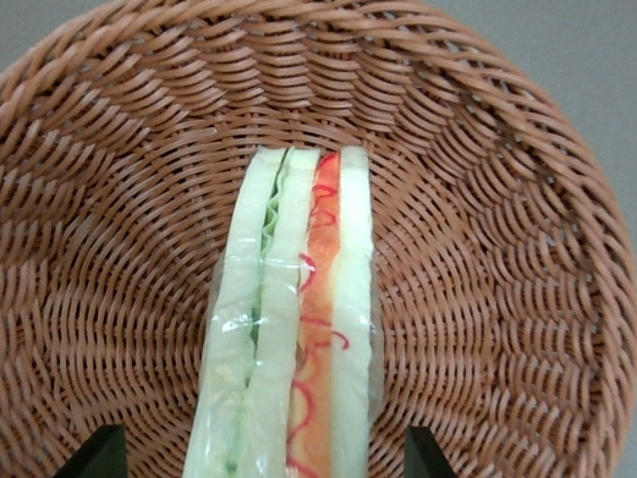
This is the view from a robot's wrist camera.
How far do I shift left or right to line up with the basket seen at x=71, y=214?
A. 9.4 centimeters left
B. 9.4 centimeters right
Answer:
A
How far in the gripper's pointing direction does the basket lie beyond the fingertips?
A. 6.5 centimeters
B. 3.5 centimeters
C. 23.2 centimeters
D. 12.3 centimeters
Answer:
A
